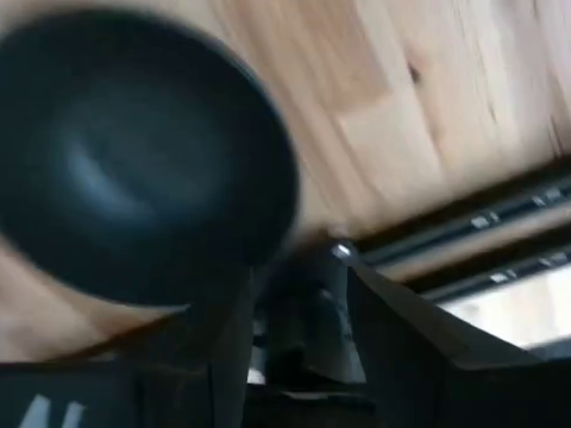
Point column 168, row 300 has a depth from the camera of 216 mm.
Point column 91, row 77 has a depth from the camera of 191 mm.
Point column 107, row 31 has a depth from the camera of 166 mm.
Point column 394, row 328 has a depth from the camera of 75 mm.
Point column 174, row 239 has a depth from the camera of 232 mm.
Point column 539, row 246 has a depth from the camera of 267 mm.
